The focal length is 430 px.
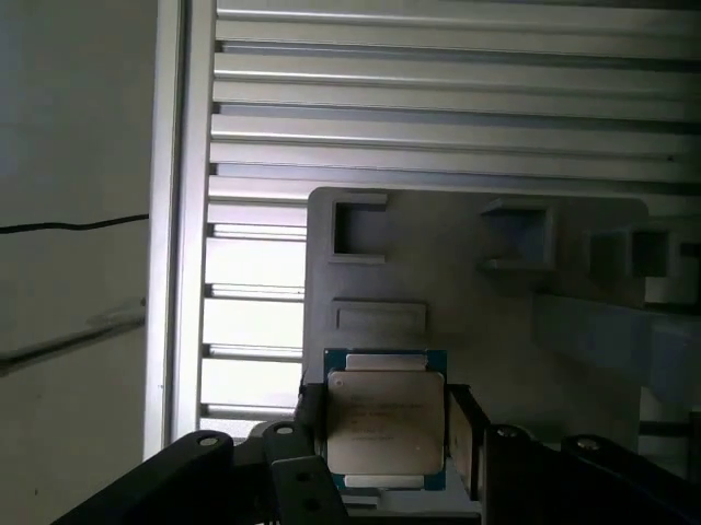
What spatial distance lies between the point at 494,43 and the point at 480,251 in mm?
135

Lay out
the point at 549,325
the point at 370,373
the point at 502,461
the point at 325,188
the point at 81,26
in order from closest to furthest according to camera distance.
the point at 502,461
the point at 370,373
the point at 549,325
the point at 325,188
the point at 81,26

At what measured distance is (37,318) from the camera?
110.2 centimetres

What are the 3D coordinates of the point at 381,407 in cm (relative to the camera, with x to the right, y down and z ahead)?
(1.1, 5.0, 15.5)

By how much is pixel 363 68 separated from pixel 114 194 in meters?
1.02

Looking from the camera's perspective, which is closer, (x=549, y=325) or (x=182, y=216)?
(x=549, y=325)

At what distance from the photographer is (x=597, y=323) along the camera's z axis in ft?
0.64

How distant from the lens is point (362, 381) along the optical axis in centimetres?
15.5

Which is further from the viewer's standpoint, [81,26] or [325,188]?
[81,26]

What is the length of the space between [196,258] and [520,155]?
220 mm

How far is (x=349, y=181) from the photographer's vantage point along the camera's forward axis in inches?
11.04

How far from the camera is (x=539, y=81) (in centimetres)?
27.7

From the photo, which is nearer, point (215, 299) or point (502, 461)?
point (502, 461)

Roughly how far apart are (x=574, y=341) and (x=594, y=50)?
0.19 metres

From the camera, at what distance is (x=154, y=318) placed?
280 millimetres

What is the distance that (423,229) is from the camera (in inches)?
10.75

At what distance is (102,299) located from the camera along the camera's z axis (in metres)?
1.10

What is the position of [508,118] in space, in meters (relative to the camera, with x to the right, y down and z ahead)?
(0.102, -0.097, 0.278)

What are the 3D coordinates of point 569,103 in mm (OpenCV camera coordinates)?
(141, -107, 278)

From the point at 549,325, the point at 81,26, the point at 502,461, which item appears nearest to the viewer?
the point at 502,461

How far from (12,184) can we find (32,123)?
6.49 inches

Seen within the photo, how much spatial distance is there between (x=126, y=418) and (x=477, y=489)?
1207 mm

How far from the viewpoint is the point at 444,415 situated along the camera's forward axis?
156 mm
